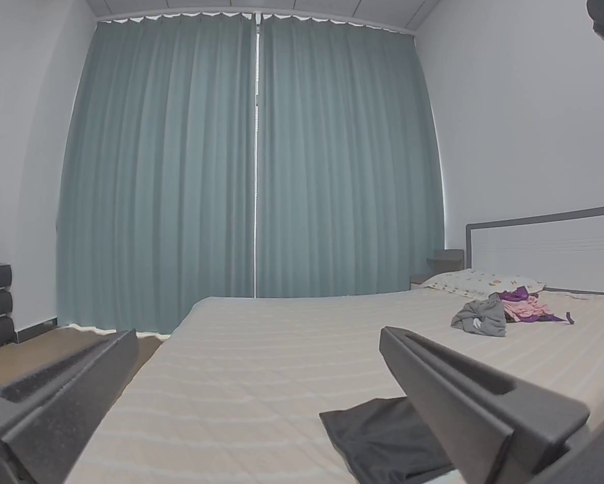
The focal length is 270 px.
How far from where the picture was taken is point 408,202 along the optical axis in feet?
7.395

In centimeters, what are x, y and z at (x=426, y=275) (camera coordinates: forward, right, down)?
(227.5, 108.8, 30.7)

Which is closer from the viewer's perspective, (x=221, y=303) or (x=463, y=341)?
(x=463, y=341)

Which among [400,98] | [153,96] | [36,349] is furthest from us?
[400,98]

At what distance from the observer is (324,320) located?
1232 mm

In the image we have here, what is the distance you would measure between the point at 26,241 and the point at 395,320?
230.2 cm

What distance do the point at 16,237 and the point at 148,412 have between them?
5.678ft

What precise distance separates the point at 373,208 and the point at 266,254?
94.8cm

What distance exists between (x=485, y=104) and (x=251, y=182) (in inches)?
75.35

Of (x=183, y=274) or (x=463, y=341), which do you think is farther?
(x=183, y=274)

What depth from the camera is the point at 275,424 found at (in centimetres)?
47.0

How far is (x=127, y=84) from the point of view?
1710 millimetres

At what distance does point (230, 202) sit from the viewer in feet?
6.214

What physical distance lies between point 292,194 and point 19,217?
198.2 centimetres

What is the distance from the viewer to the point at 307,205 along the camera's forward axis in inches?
80.30

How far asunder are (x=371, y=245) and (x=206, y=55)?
7.014 feet

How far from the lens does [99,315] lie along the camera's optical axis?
5.535 feet

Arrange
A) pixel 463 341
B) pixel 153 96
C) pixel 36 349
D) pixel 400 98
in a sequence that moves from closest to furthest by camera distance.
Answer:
pixel 463 341 → pixel 36 349 → pixel 153 96 → pixel 400 98

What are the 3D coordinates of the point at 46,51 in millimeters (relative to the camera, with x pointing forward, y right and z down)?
(1108, -1893, -1403)

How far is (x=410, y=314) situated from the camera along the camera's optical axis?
1280 millimetres

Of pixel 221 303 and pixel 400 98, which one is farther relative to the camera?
pixel 400 98

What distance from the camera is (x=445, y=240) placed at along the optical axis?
2337 mm

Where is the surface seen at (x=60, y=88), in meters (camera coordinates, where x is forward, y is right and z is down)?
(1.351, -1.889, -1.178)
